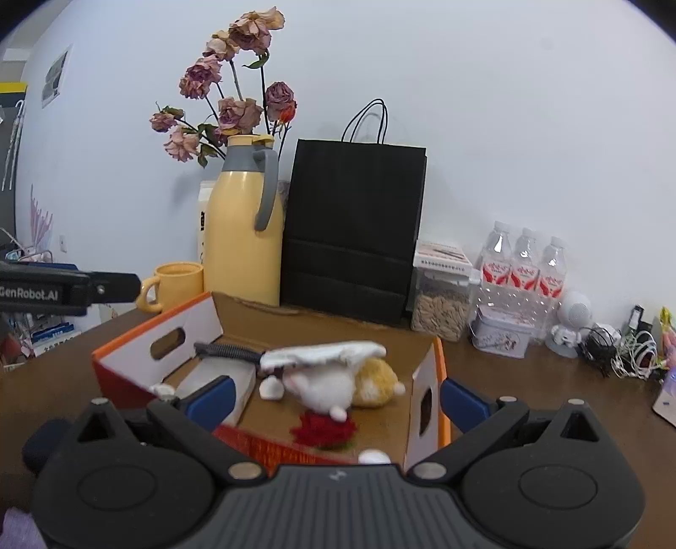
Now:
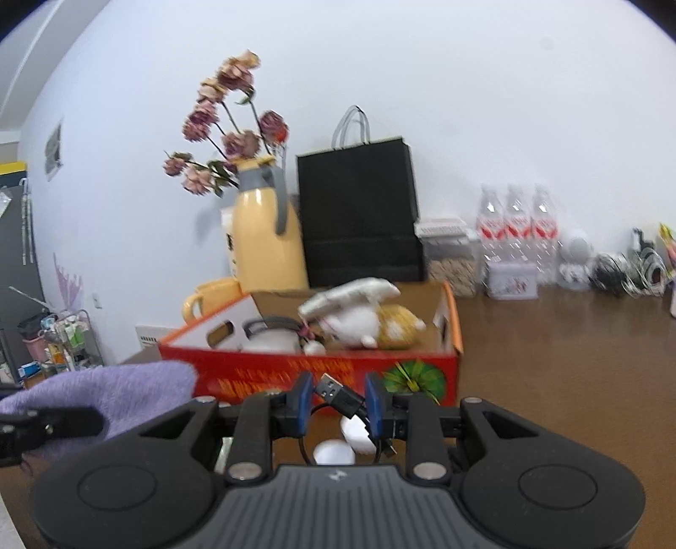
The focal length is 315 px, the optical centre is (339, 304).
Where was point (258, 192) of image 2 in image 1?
[244, 174]
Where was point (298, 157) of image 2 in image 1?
[300, 141]
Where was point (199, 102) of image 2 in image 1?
[204, 56]
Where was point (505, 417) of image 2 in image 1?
on the gripper
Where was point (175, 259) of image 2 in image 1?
[147, 219]
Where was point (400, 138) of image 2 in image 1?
[422, 148]
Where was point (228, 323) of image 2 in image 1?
[180, 330]
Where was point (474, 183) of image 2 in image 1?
[487, 217]
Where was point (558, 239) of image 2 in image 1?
[559, 299]
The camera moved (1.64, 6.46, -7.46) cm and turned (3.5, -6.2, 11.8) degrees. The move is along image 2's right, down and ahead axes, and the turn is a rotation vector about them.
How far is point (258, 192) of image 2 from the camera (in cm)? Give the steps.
Match in image 1: (244, 174)
Lens distortion: too large to triangulate
Estimated depth ≈ 55.7 cm
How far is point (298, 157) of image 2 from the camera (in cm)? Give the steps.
Match in image 1: (300, 141)
Lens distortion: too large to triangulate
Estimated depth ≈ 64.8 cm
